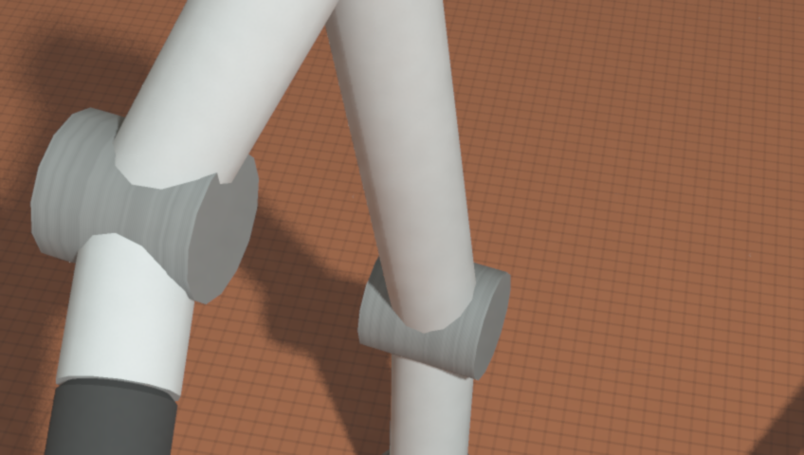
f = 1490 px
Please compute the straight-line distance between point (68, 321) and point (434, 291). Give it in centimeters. 22.5 centimetres.
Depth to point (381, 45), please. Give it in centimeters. 53.6 centimetres.
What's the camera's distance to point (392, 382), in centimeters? 80.7 centimetres.
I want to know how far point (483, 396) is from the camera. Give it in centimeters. 98.1 centimetres.
